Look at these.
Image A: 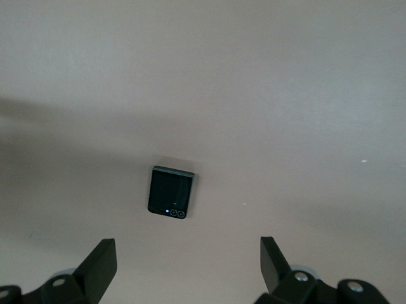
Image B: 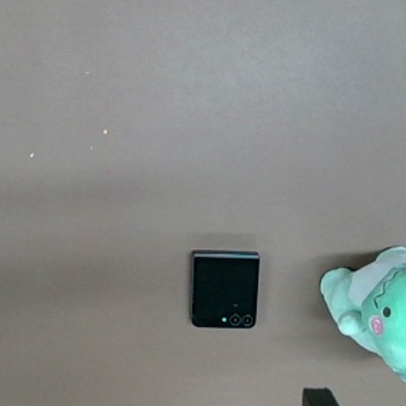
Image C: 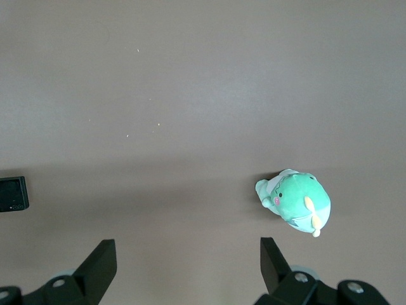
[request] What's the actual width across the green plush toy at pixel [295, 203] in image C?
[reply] 10 centimeters
